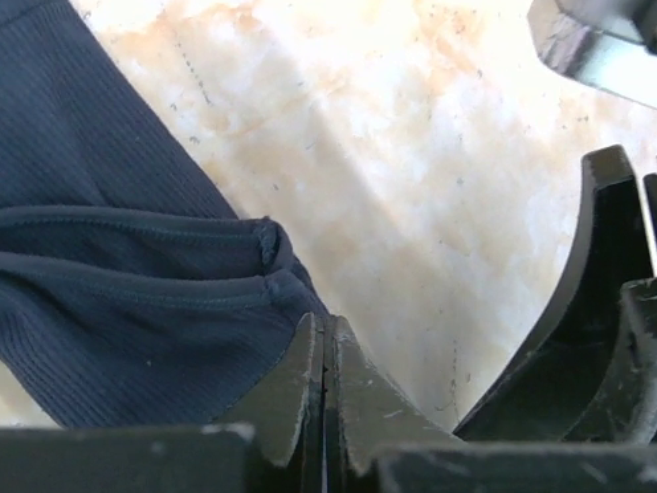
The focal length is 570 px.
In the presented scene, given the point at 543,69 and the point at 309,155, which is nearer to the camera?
the point at 309,155

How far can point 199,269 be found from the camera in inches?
6.36

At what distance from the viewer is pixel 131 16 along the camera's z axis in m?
0.176

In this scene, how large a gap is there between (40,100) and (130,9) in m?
0.047

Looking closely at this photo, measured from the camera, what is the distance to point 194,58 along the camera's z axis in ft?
0.606

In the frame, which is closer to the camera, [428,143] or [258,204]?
[258,204]

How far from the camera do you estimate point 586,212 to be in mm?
154

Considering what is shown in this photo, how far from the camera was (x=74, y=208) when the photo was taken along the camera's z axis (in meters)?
0.147

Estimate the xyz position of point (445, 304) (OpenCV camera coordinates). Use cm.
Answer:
(4.5, 2.2, 22.3)

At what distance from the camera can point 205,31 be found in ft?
0.617

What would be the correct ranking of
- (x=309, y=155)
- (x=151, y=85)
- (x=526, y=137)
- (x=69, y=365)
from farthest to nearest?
(x=526, y=137) > (x=309, y=155) > (x=151, y=85) > (x=69, y=365)

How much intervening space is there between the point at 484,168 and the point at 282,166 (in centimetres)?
9.3

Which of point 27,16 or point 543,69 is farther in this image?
point 543,69

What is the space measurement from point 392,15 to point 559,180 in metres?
0.108

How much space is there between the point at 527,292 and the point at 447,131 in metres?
0.077

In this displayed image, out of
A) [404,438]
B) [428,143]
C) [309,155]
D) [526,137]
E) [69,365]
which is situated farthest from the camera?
[526,137]

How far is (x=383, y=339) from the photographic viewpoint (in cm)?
20.7

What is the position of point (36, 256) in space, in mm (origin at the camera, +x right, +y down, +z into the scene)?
(-72, 2, 140)

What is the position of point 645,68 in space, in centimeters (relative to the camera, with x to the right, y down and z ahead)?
(5.1, -2.9, 9.2)

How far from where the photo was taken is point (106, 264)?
15.4 cm

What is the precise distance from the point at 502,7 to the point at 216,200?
0.171m

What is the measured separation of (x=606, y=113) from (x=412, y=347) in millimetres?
167

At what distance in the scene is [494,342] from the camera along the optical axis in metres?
0.233
